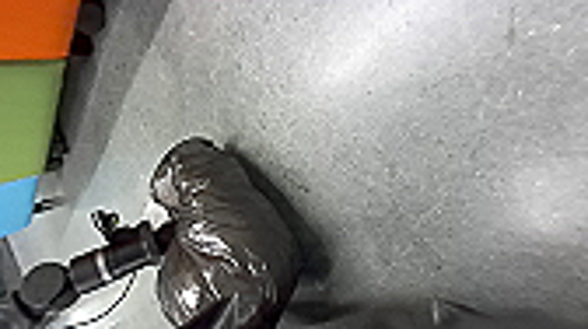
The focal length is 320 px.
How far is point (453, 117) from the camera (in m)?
0.349
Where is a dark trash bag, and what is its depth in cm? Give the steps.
Location: (229, 274)
Edge pixels: (176, 234), (288, 234)
Span in pixels = 288 - 176 = 112 px
Actual span ≈ 15.6 cm
Distance from the camera = focal length · actual span / span in pixels = 320 · 15.6 / 112 = 44.6 cm
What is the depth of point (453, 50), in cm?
33.4
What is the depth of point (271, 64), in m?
0.484
